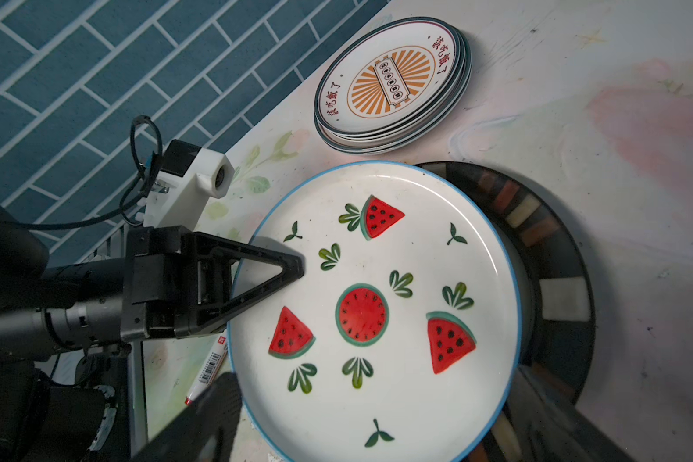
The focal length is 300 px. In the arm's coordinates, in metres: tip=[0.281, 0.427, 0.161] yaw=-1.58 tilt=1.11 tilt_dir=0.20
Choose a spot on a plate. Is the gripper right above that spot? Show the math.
Plate: at (384, 77)
Spot straight below the gripper: (438, 407)
Gap right in the picture ≈ -0.019 m
Gap up in the picture ≈ 0.326 m
Picture right, in the arm's axes = (cos(yaw), sin(yaw)) = (cos(-1.58), sin(-1.58)) = (-0.009, -1.000)
Picture up, in the arm's axes = (-sin(yaw), cos(yaw)) = (1.000, -0.009)
Move = gap right · picture right + gap up · picture up = -0.019 · (-0.009, -1.000) + 0.326 · (1.000, -0.009) = (0.326, 0.016) m
Goal = tip + move = (0.281, 0.427) + (0.326, 0.016) = (0.607, 0.443) m
Distance to move = √(0.326² + 0.016²) = 0.326 m
Lined up (within 0.02 m)? 0.326 ≥ 0.02, so no
